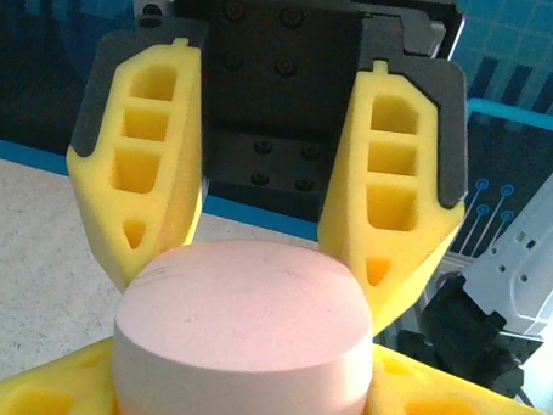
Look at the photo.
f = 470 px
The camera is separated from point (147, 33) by 11.9 centimeters.
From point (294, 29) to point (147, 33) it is 4.1 centimeters.
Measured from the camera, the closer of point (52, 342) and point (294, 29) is point (294, 29).
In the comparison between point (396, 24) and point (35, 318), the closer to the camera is point (396, 24).
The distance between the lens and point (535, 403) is 55.3 centimeters.
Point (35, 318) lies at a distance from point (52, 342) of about 3.8 centimeters.
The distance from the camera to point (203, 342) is 6.3 centimeters.
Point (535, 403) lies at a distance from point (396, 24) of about 56.6 centimeters.
